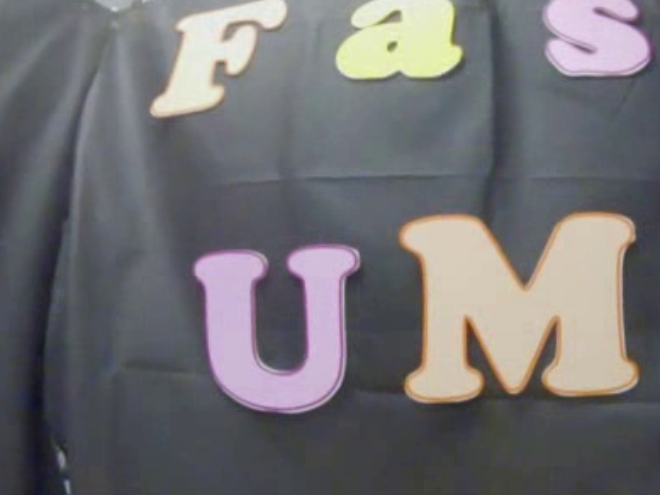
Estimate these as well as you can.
Q1. Does pixel <304, 344> sit beyond the 200 cm mark from the camera? Reply YES or NO.
A1. NO

Q2. Pixel <34, 473> — depth?
A2. Seen from the camera, pixel <34, 473> lies at a depth of 92.6 cm.

Q3. What's the depth of pixel <78, 117> in this frame?
A3. Pixel <78, 117> sits 124.4 cm from the camera.

Q4. How far off is pixel <637, 377> from pixel <304, 344>?
A4. The direct distance between pixel <304, 344> and pixel <637, 377> works out to 56.3 cm.

Q5. From the camera, how far is pixel <377, 244>?
A5. Along the camera's viewing axis, pixel <377, 244> is 94.6 cm out.

Q6. which of pixel <503, 82> and pixel <637, 377> does the camera see from farther away
A6. Comparing how far pixel <503, 82> and pixel <637, 377> are from the camera, the farther is pixel <503, 82>.

Q7. Pixel <503, 82> is how far from pixel <411, 470>?
A7. The vector from pixel <411, 470> to pixel <503, 82> has a length of 80.7 cm.

